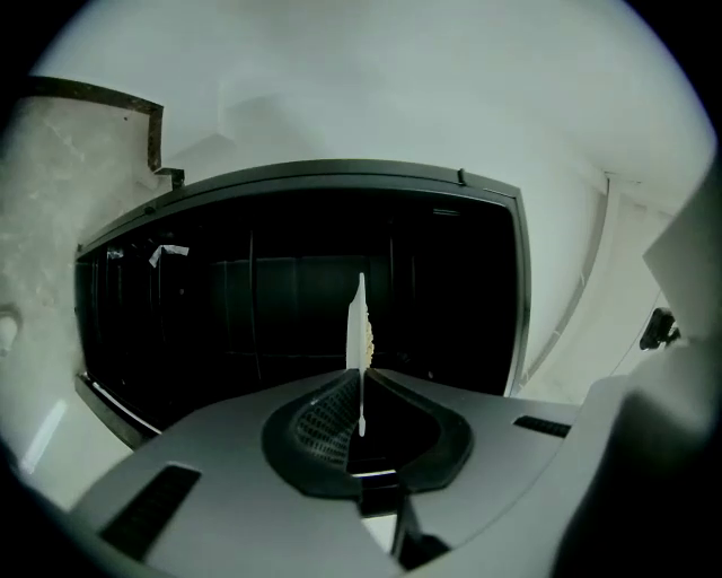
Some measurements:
From the viewpoint of this photo, point column 447, row 185 is 160 millimeters away.
A straight line from point column 514, row 318 to point column 447, row 185 would be 181 millimeters long.
The estimated depth of point column 320, row 186 from the camera is 151 millimeters.
Looking through the camera, point column 514, row 318 is about 169 millimeters away.
In this image, the depth of point column 520, row 283 is roughly 171 millimeters.
The real-world distance between point column 326, row 183 and point column 520, row 283 is approximately 258 millimeters.
Going straight from point column 434, row 184 to point column 320, row 186 covers 119 millimeters.
